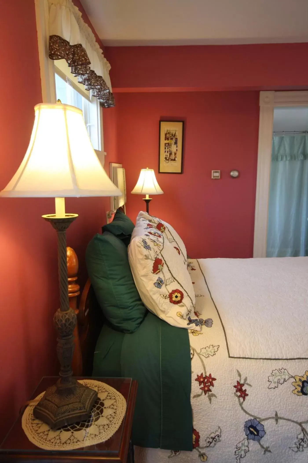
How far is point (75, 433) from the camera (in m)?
0.810
